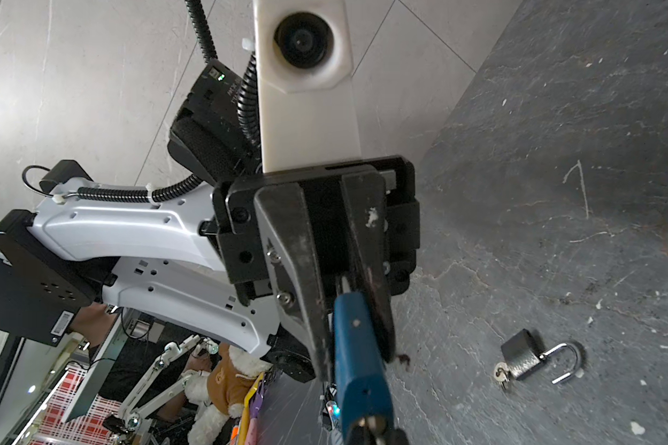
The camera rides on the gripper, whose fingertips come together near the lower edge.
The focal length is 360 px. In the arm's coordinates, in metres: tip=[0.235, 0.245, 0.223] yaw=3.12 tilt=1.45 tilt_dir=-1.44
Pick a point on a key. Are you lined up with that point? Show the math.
Key: at (374, 421)
Spot straight below the gripper: below the picture
Error right in the picture ≈ 0.010 m
Error up in the picture ≈ -0.001 m
Picture right, in the arm's axes = (cos(yaw), sin(yaw)) = (cos(3.12), sin(3.12)) = (-1.000, 0.022)
Picture up, in the arm's axes = (-sin(yaw), cos(yaw)) = (-0.022, -1.000)
Move = error right × picture right + error up × picture up = 0.010 × (-1.000, 0.022) + (-0.001) × (-0.022, -1.000) = (-0.010, 0.001) m
Goal = tip + move = (0.235, 0.245) + (-0.010, 0.001) = (0.225, 0.246) m
Length of the move = √((-0.010)² + 0.001²) = 0.010 m
Lined up (within 0.02 m)? 0.010 < 0.02, so yes
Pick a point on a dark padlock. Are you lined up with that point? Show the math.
Dark padlock: at (527, 357)
Spot straight below the gripper: below the picture
Error right in the picture ≈ -0.046 m
Error up in the picture ≈ 0.135 m
Picture right, in the arm's axes = (cos(yaw), sin(yaw)) = (cos(3.12), sin(3.12)) = (-1.000, 0.022)
Picture up, in the arm's axes = (-sin(yaw), cos(yaw)) = (-0.022, -1.000)
Move = error right × picture right + error up × picture up = -0.046 × (-1.000, 0.022) + 0.135 × (-0.022, -1.000) = (0.043, -0.136) m
Goal = tip + move = (0.235, 0.245) + (0.043, -0.136) = (0.278, 0.109) m
Length of the move = √(0.043² + (-0.136)²) = 0.143 m
Lined up (within 0.02 m)? 0.143 ≥ 0.02, so no
